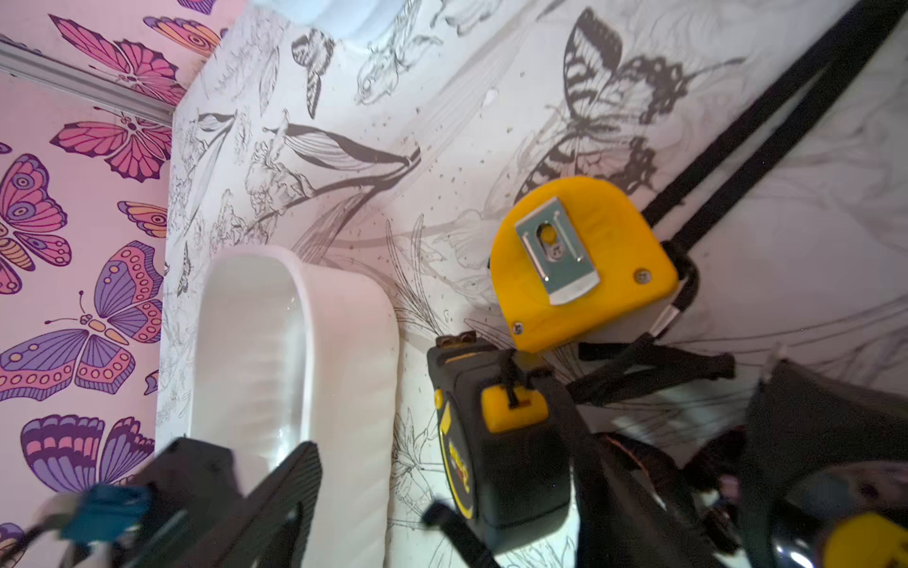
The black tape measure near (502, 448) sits 10.0 cm from the camera.
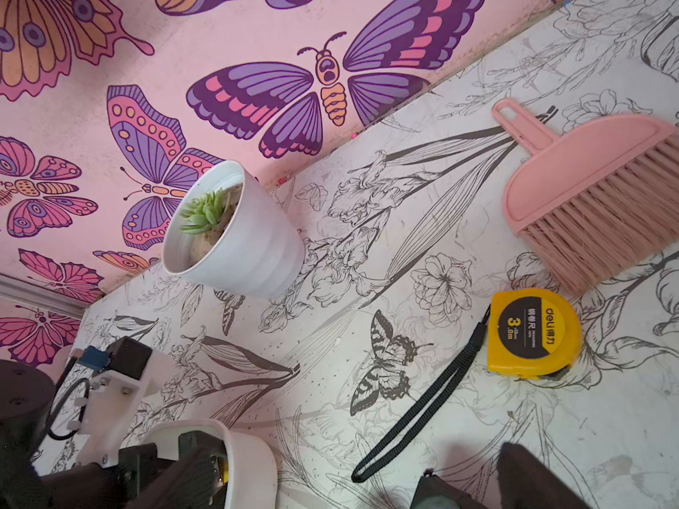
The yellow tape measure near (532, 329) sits 20.9 cm from the camera.
